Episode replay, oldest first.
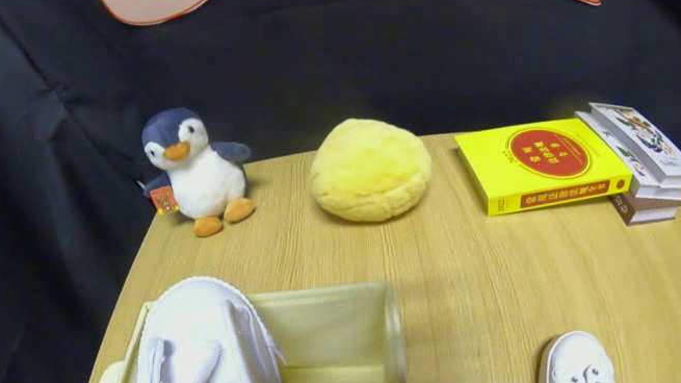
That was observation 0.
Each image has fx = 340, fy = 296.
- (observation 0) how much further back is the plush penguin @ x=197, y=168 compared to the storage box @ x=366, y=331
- The plush penguin @ x=197, y=168 sits 241 mm further back.
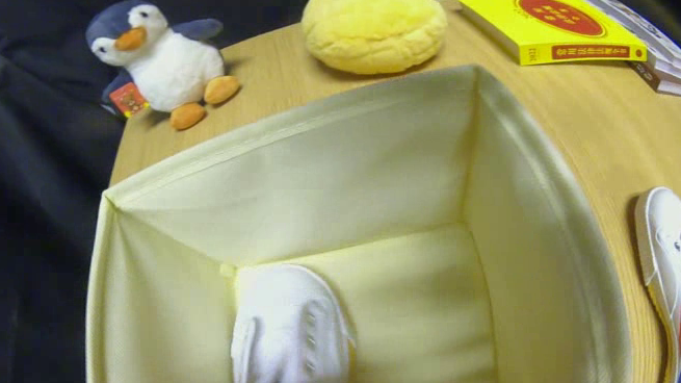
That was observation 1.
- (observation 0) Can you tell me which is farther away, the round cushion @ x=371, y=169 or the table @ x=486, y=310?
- The round cushion is more distant.
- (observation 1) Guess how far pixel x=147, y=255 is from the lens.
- I'd estimate 155 mm.
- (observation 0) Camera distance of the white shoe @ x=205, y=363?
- That's 106 mm.
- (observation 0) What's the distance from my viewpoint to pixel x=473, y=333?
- Looks like 323 mm.
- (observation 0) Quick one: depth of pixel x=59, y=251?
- It's 657 mm away.
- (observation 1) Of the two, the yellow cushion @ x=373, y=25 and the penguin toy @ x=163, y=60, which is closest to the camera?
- Pretty sure it's the yellow cushion.
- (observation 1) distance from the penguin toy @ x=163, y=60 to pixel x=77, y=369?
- Estimated: 735 mm.
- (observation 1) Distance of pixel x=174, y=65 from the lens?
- Somewhere near 348 mm.
